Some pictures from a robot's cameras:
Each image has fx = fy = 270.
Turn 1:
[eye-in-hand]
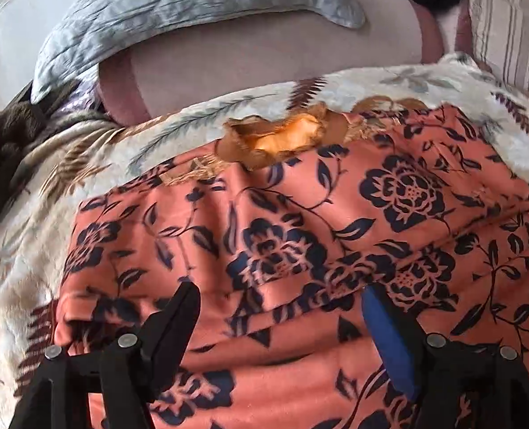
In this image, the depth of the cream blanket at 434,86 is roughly 41.3 cm.
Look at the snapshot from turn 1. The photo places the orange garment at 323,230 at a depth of 20.7 cm.
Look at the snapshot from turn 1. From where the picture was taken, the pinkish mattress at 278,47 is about 43.5 cm away.
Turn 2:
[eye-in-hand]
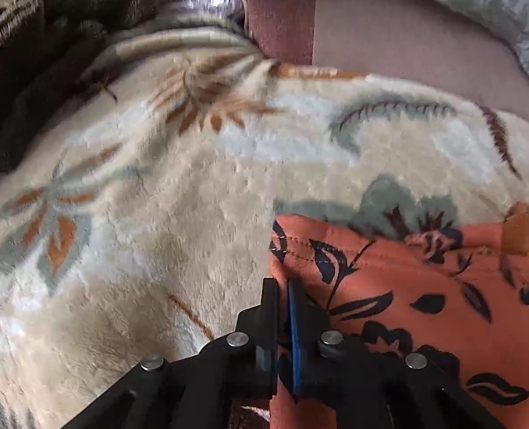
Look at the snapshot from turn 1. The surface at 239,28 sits 40.2 cm from the camera.
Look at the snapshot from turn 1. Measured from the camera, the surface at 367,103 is 38.9 cm away.
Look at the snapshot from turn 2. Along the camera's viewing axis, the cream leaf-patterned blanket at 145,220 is 15.9 cm out.
